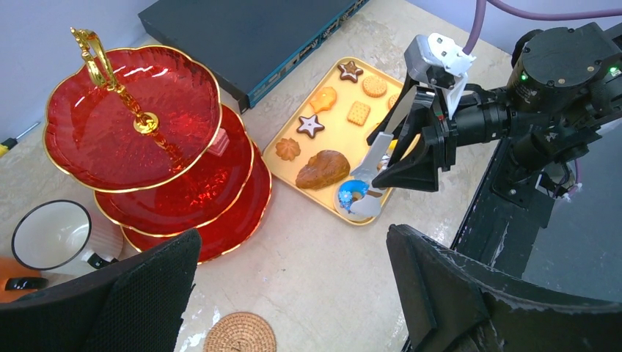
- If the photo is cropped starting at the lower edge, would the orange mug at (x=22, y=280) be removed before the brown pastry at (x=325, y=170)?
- Yes
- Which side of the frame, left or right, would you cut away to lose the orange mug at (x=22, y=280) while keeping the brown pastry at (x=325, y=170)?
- Left
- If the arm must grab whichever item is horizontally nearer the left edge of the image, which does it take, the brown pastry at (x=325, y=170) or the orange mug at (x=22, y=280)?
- The orange mug
